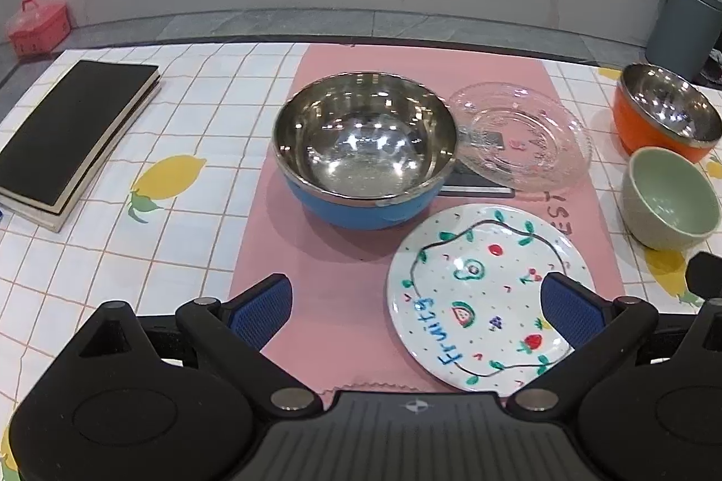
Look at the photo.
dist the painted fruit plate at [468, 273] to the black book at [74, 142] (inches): 15.3
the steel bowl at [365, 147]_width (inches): 4.8
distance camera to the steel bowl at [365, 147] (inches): 12.7
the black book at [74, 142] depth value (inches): 12.1
